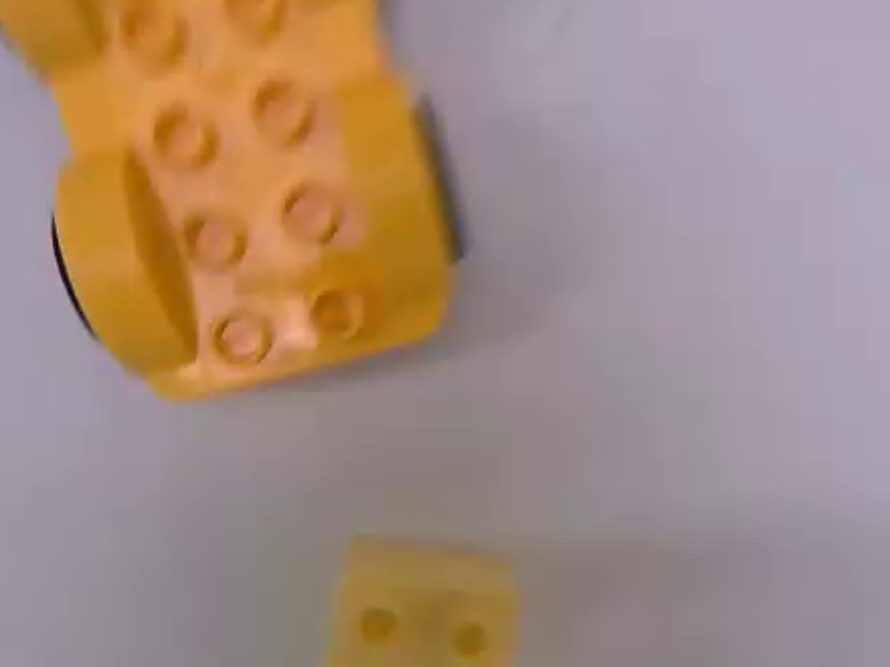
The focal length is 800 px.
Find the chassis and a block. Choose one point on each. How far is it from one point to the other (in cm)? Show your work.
Chassis: at (231, 203), depth ~ 12.4 cm
Block: at (411, 663), depth ~ 14.4 cm
Gap across the image ~ 8.3 cm
Depth gap = 14.4 - 12.4 = 2.0 cm
Straight-line distance = sqrt(gap across the image**2 + depth gap**2) = sqrt(8.3**2 + 2.0**2) = 8.5 cm
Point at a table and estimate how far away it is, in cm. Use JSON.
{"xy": [739, 544], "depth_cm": 16.0}
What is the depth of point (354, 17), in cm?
12.1
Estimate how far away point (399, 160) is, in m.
0.12
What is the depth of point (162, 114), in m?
0.12
